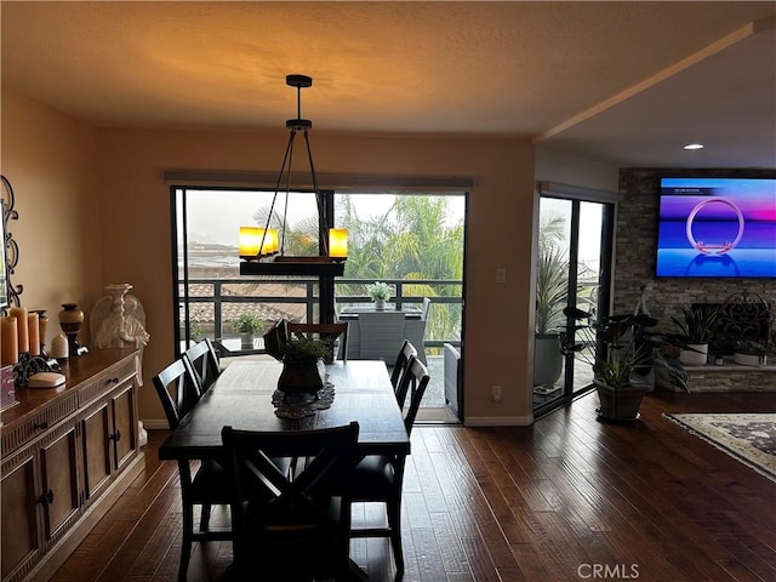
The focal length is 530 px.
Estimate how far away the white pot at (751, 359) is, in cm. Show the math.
Opposite edges: (733, 358), (766, 361)
Physical span ≈ 35.5 cm
Apparent span = √((766 − 733)² + (361 − 358)²) = 33 px
Depth = focal length × physical span ÷ apparent span = 530 × 35.5 ÷ 33 = 570.2 cm
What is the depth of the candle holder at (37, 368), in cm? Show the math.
Opposite edges: (13, 369), (61, 369)
Physical span ≈ 23.1 cm
Apparent span = 61 − 13 = 48 px
Depth = focal length × physical span ÷ apparent span = 530 × 23.1 ÷ 48 = 255.1 cm
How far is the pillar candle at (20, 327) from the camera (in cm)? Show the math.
Opposite edges: (17, 307), (27, 351)
Physical span ≈ 21.8 cm
Apparent span = √((27 − 17)² + (351 − 307)²) = 45 px
Depth = focal length × physical span ÷ apparent span = 530 × 21.8 ÷ 45 = 256.8 cm
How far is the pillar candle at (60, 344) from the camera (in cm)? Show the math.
Opposite edges: (60, 333), (60, 359)
Physical span ≈ 15.1 cm
Apparent span = 359 − 333 = 26 px
Depth = focal length × physical span ÷ apparent span = 530 × 15.1 ÷ 26 = 307.8 cm
